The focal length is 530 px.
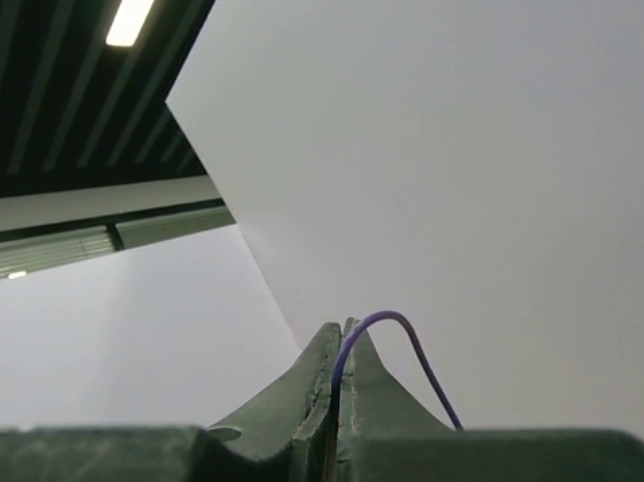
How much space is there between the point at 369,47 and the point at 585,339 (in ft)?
1.313

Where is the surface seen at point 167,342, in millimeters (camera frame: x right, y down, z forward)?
(-218, 144, 766)

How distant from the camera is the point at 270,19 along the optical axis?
2.369ft

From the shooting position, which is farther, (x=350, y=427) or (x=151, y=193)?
(x=151, y=193)

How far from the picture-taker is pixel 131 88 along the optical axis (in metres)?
1.933

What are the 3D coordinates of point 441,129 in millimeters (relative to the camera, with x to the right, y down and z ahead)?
(130, -121, 579)

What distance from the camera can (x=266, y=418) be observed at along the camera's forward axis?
82mm

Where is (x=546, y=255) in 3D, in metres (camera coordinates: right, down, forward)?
(0.231, 0.014, 0.532)

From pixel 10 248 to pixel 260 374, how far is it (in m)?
1.872

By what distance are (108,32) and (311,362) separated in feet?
5.834

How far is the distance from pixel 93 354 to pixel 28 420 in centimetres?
10.6

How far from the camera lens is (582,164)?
48.2 centimetres

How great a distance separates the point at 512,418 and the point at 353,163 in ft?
1.216

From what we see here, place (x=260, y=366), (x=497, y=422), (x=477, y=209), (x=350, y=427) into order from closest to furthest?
(x=350, y=427), (x=477, y=209), (x=497, y=422), (x=260, y=366)

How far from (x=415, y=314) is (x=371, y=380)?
0.595m

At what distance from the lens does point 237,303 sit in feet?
2.788

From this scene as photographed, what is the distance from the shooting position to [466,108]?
55.1 centimetres

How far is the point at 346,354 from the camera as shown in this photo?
0.376 feet

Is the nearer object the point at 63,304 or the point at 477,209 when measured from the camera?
the point at 477,209

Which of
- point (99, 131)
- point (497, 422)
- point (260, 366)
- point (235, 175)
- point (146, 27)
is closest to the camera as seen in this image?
point (497, 422)

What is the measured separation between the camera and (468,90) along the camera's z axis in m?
0.545

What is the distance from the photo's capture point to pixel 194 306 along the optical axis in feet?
2.662

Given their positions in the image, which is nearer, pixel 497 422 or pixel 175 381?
pixel 497 422
